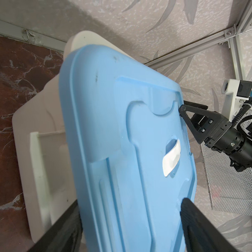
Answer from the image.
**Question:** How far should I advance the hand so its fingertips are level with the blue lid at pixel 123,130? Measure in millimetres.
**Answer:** approx. 38 millimetres

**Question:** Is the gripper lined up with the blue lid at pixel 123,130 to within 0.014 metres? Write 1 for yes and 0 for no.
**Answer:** 0

